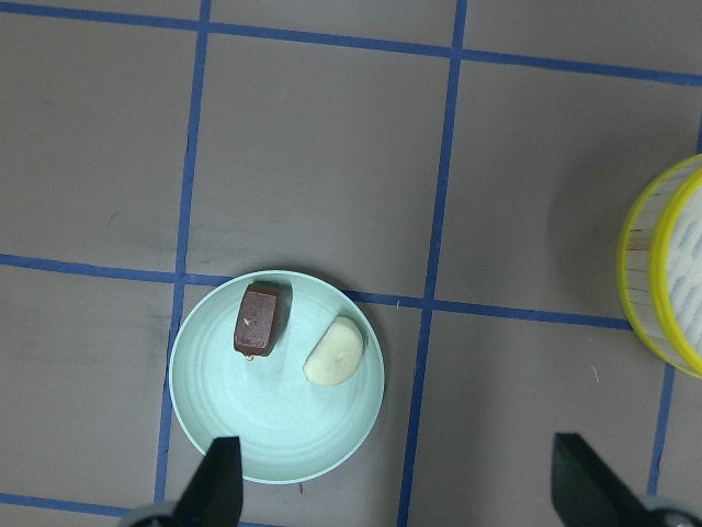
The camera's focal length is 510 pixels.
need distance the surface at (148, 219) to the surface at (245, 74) 16.7 centimetres
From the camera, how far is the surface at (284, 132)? 48.5 centimetres
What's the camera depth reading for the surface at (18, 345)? 49.4 centimetres
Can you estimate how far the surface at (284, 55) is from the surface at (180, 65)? 10.0 centimetres
